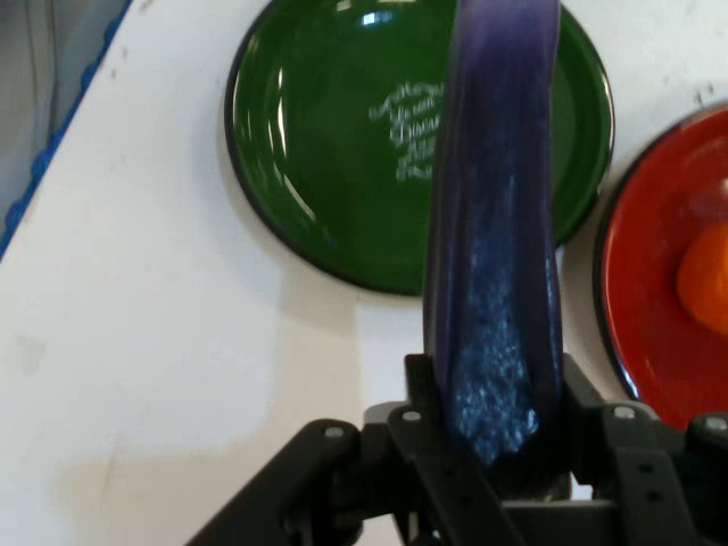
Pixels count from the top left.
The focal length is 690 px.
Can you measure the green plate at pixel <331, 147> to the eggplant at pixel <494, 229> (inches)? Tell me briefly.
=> distance from the green plate at pixel <331, 147> to the eggplant at pixel <494, 229> is roughly 11in
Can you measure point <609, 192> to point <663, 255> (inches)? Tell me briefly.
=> distance from point <609, 192> to point <663, 255> is roughly 2in
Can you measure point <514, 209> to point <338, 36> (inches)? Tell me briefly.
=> distance from point <514, 209> to point <338, 36> is roughly 12in
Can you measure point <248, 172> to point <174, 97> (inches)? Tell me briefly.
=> distance from point <248, 172> to point <174, 97> is roughly 3in
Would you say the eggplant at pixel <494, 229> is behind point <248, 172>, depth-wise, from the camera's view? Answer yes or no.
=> No.
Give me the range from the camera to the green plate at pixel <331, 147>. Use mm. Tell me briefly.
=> The distance between the lens and the green plate at pixel <331, 147> is 414mm.
